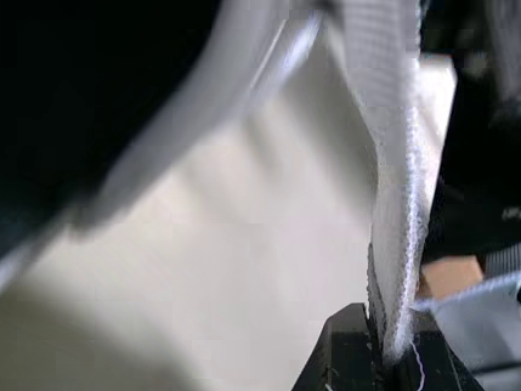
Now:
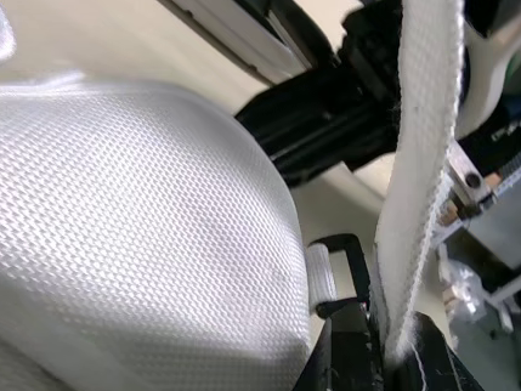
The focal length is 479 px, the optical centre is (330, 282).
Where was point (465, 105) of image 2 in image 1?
out of view
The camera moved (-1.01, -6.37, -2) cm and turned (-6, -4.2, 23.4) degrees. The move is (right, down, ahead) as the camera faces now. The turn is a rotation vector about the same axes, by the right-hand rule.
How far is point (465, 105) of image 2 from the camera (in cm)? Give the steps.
Same point in image 1: out of view, so can't triangulate
Depth by eye ~ 17.6 cm
